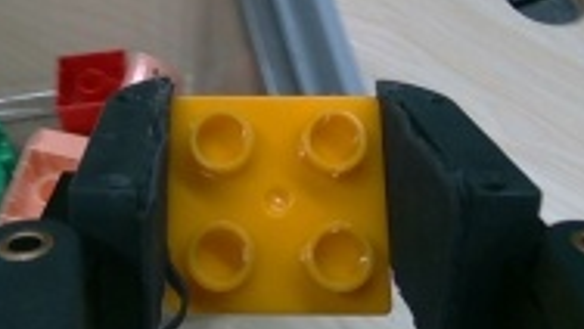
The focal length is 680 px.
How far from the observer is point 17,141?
30.1 cm

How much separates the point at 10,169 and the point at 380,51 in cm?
18.7

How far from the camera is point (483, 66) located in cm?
34.7

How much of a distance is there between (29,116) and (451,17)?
22.0 centimetres

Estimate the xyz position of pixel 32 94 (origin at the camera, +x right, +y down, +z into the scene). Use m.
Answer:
(-0.125, -0.033, 0.312)

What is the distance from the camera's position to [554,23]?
369 millimetres

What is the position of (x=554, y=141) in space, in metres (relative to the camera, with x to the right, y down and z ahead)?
(0.122, -0.012, 0.332)

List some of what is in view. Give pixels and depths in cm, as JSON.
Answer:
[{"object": "yellow brick", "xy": [278, 203], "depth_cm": 9.7}]

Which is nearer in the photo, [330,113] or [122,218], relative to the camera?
[122,218]

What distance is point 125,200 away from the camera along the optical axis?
7.1cm

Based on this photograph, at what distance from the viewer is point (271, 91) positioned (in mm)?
179

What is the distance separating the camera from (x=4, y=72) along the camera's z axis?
306mm

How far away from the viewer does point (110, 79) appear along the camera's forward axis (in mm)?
296

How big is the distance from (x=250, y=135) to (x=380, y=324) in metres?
0.21

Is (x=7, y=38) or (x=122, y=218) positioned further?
(x=7, y=38)

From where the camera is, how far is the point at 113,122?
8.6cm

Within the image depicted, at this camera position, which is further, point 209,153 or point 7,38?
point 7,38

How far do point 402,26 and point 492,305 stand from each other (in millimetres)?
290
